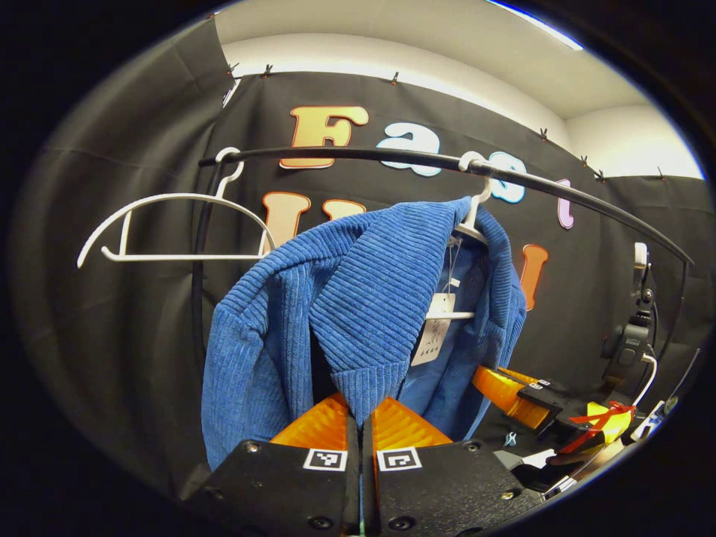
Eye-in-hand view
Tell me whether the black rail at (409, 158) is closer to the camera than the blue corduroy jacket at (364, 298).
No
